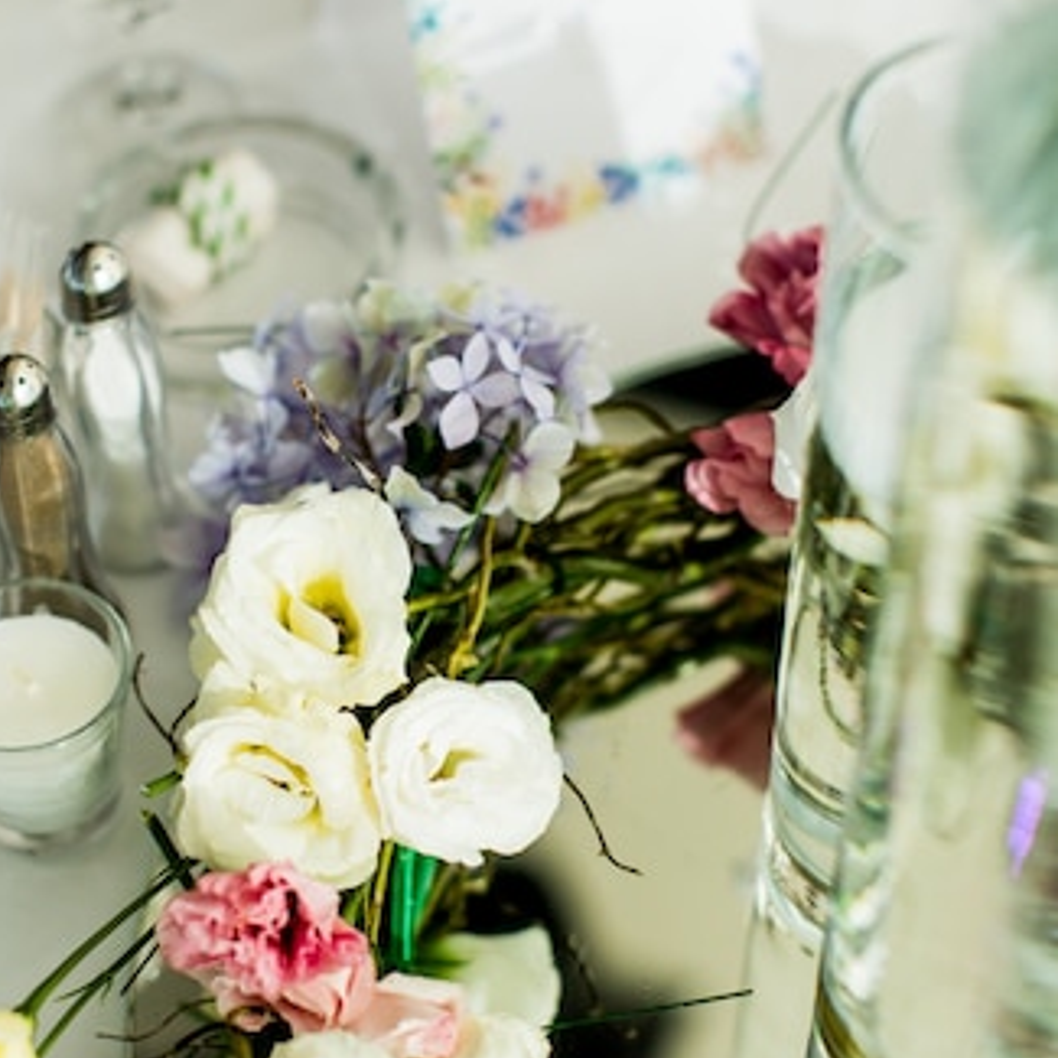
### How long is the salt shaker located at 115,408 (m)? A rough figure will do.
0.09

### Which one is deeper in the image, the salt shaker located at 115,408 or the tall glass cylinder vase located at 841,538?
salt shaker

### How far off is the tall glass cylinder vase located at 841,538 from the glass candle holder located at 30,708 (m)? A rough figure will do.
0.24

